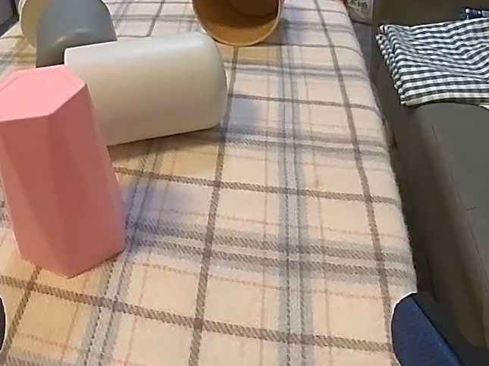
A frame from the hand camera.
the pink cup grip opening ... 2.2 inches.
